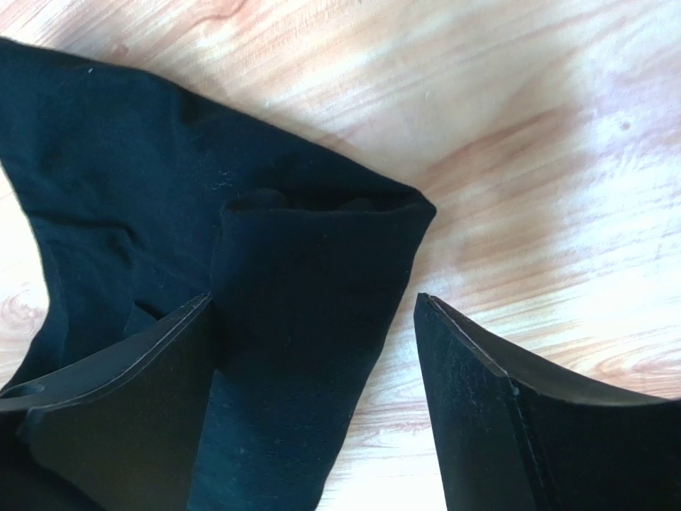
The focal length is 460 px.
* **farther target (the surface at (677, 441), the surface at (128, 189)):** The surface at (128, 189)
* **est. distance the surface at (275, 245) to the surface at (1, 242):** 22.3 cm
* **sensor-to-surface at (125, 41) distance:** 19.8 cm
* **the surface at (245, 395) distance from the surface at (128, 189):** 11.6 cm
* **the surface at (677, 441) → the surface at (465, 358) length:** 5.3 cm
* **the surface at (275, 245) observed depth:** 15.0 cm
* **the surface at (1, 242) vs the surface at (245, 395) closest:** The surface at (245, 395)
